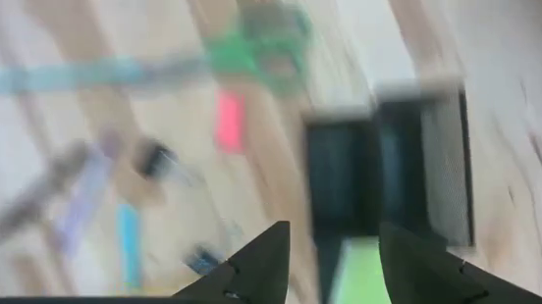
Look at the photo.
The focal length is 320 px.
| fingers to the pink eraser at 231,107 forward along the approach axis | 20.9 centimetres |
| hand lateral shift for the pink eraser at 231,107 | Left: 8.1 centimetres |
